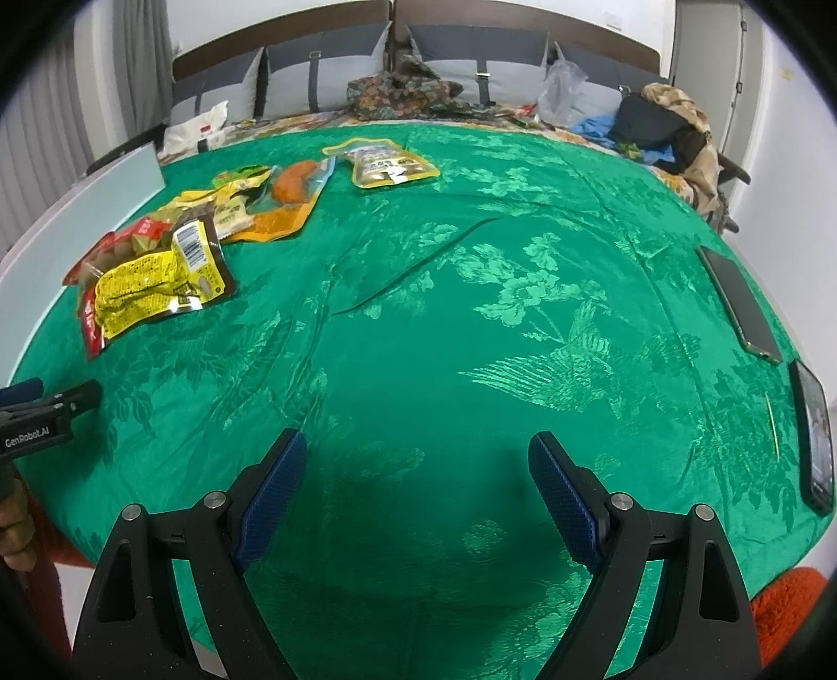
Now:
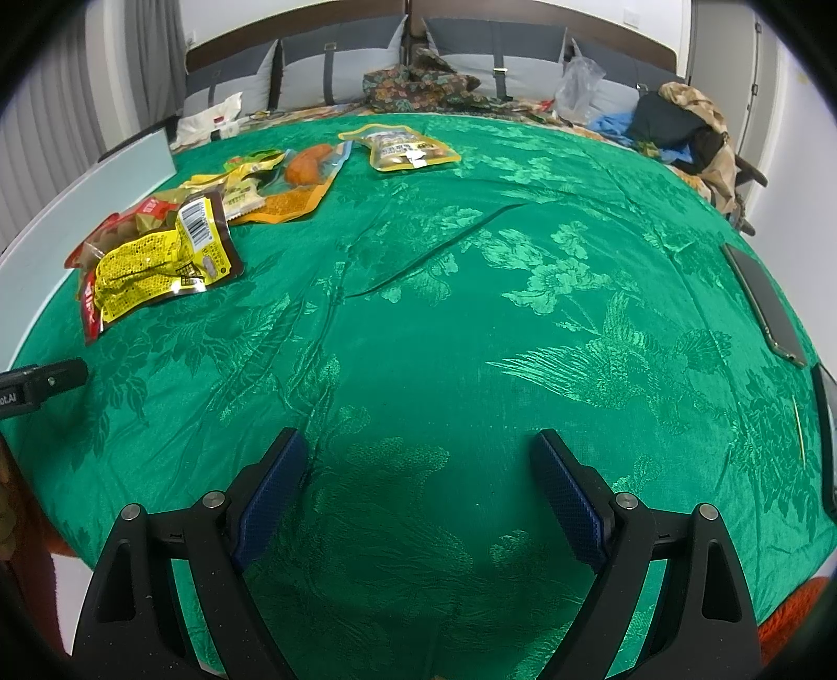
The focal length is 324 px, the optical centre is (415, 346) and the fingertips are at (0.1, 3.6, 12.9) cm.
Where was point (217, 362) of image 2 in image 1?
[217, 377]
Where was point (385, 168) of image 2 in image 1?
[367, 185]
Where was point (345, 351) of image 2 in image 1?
[332, 365]
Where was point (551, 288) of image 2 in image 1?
[520, 300]
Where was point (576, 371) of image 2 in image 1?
[541, 378]
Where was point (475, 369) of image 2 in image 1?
[448, 378]
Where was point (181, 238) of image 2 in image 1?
[177, 260]
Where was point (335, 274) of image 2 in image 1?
[321, 292]
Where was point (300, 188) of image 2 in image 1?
[287, 206]
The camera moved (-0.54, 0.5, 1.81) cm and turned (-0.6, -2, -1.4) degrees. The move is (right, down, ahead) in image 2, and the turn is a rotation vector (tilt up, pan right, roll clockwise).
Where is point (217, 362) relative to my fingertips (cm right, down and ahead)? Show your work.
In image 1: (217, 377)
Lens distortion: too large to triangulate
Estimated depth ≈ 14.5 cm
Right of the camera ≈ -10.2 cm
Down from the camera ≈ 0.8 cm
Offset = (right, down, depth) − fingertips = (-10.2, 0.8, 14.5) − (0.1, 3.6, 12.9) = (-10.3, -2.8, 1.6) cm
Between the fingers? no
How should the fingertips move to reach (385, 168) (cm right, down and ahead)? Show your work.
In image 1: (367, 185)
Lens distortion: too large to triangulate
Estimated depth ≈ 27.0 cm
Right of the camera ≈ -2.8 cm
Down from the camera ≈ -16.7 cm
Offset = (right, down, depth) − fingertips = (-2.8, -16.7, 27.0) − (0.1, 3.6, 12.9) = (-2.9, -20.3, 14.1) cm
Between the fingers? no
